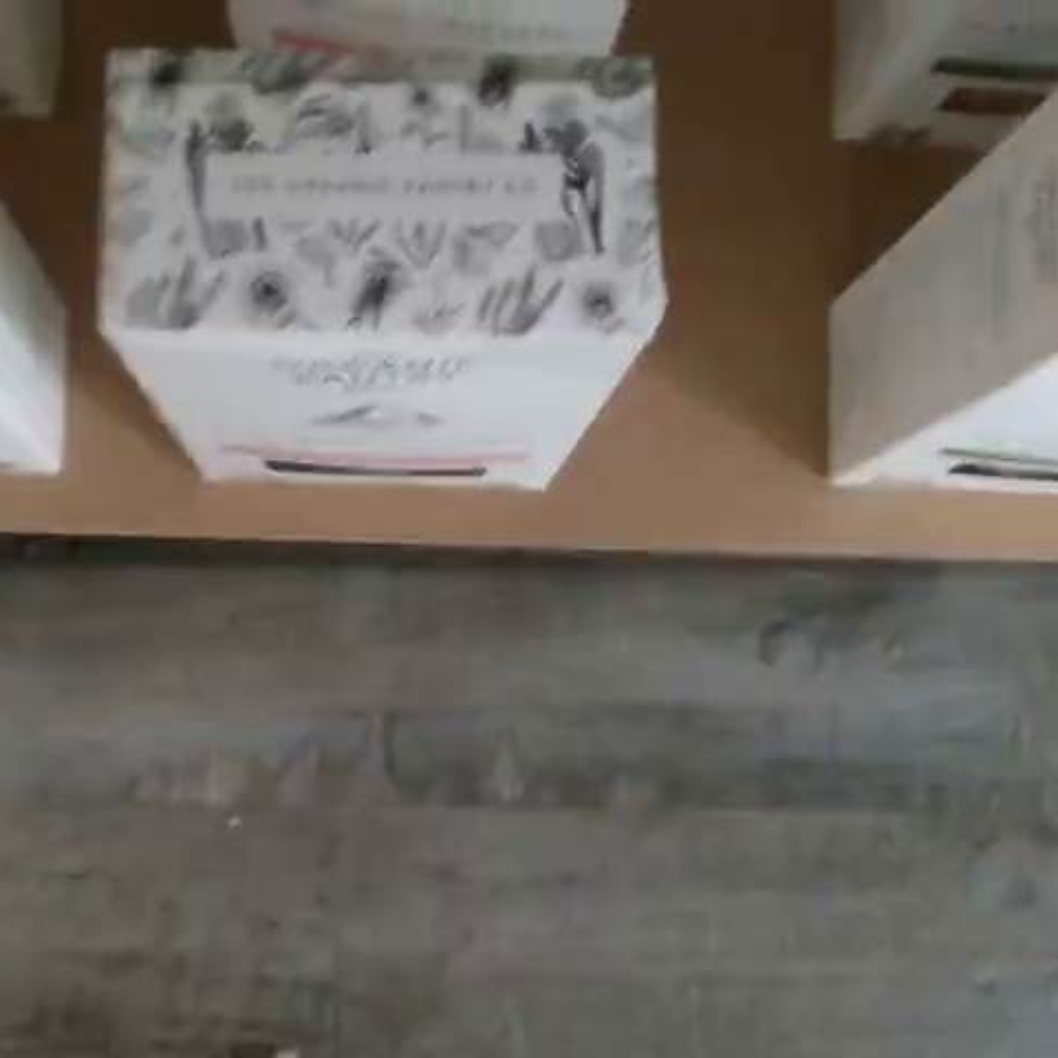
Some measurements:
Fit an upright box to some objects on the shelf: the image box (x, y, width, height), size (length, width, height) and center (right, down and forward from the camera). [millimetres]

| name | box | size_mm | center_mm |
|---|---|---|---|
| white patterned box | [99, 53, 567, 436] | [119, 68, 185] | [-41, -56, 372] |

